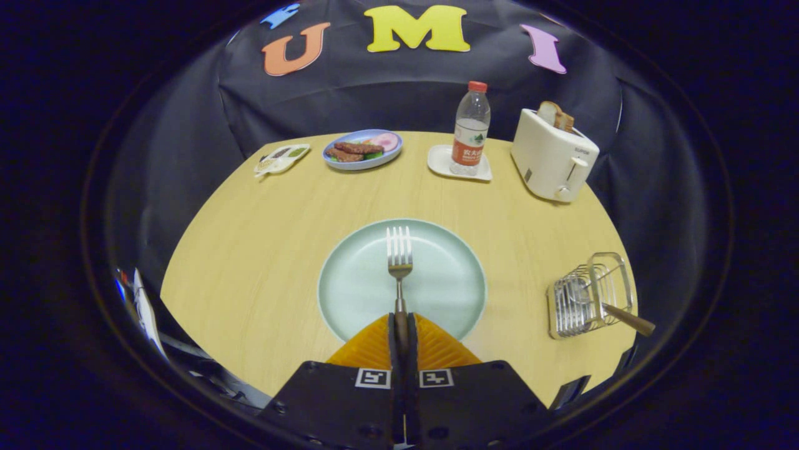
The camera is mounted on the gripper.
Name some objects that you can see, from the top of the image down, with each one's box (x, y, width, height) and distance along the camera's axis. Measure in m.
- plastic water bottle: [450, 81, 41, 95]; 0.284 m
- white toaster: [511, 109, 88, 93]; 0.281 m
- blue oval plate: [322, 129, 81, 42]; 0.524 m
- white square plate: [428, 144, 65, 37]; 0.451 m
- light green plate: [318, 219, 170, 122]; 0.249 m

